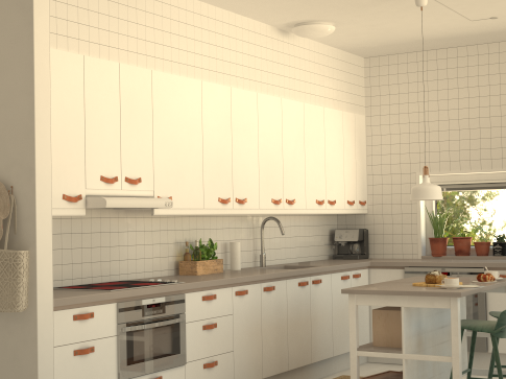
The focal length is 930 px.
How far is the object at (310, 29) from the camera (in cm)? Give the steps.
Edge pixels: (291, 30), (335, 30)
Actual size ~ 35.9 cm
Apparent size = 335 - 291 = 44 px
Depth = focal length * actual size / apparent size = 930 * 35.9 / 44 = 758.8 cm
